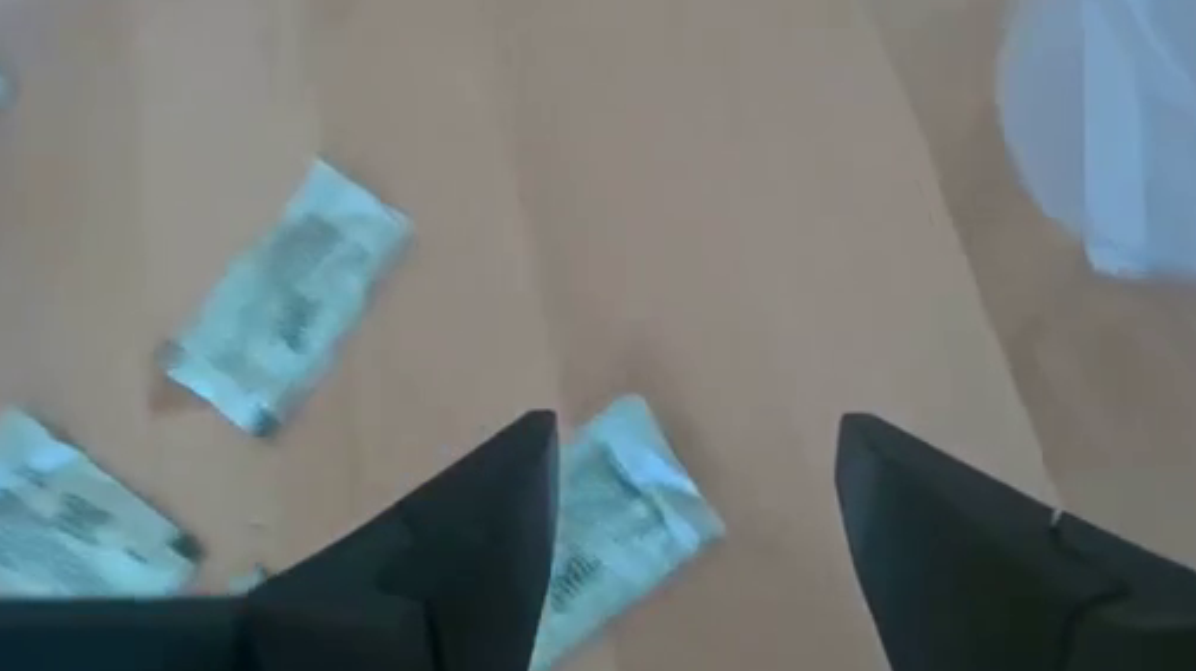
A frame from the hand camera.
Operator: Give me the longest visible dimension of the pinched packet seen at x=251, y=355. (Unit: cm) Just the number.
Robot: 6.0
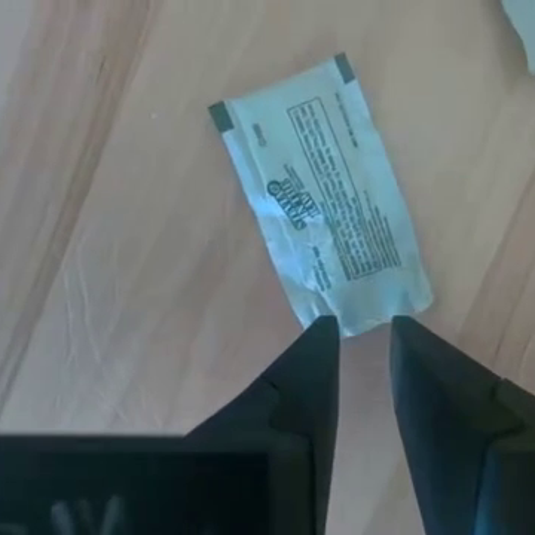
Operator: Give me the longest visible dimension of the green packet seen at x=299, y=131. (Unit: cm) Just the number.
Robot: 6.0
